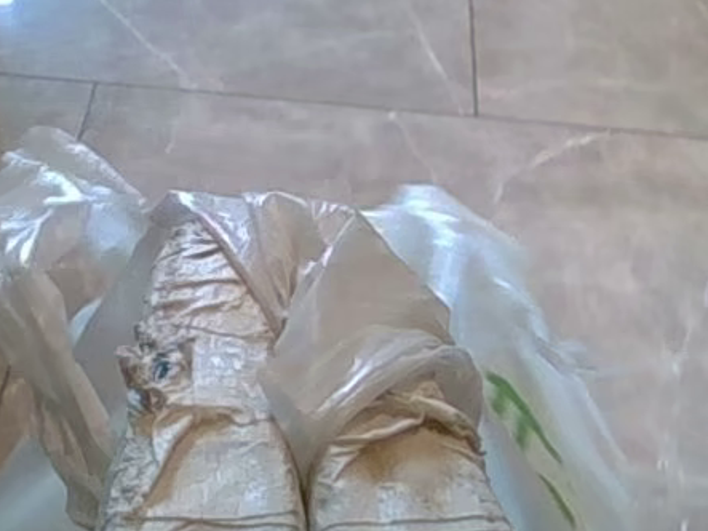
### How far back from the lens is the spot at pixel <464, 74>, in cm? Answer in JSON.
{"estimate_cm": 121.3}

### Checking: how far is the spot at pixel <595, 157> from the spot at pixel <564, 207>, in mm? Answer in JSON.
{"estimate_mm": 89}

